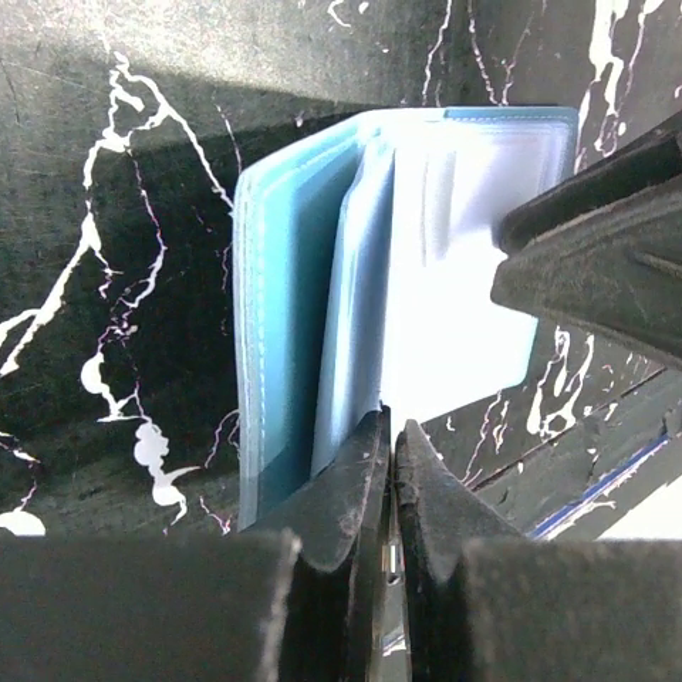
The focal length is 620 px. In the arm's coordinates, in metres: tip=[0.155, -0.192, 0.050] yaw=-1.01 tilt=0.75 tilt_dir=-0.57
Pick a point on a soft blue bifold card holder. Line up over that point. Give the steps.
Soft blue bifold card holder: pixel (372, 326)
Going straight down, the gripper lands at: (306, 353)
Error right in the image ≈ 0.007 m
Error up in the image ≈ 0.015 m
Image right, in the arm's axes = (cos(yaw), sin(yaw)) = (cos(-1.01), sin(-1.01)) = (0.532, -0.847)
Image up, in the arm's axes = (-sin(yaw), cos(yaw)) = (0.847, 0.532)
Move = error right × image right + error up × image up = 0.007 × (0.532, -0.847) + 0.015 × (0.847, 0.532) = (0.016, 0.002) m
New position = tip + move = (0.155, -0.192) + (0.016, 0.002) = (0.171, -0.190) m
Distance to move = √(0.016² + 0.002²) = 0.016 m
Lined up before the move (within 0.02 m)? 0.016 < 0.02, so yes
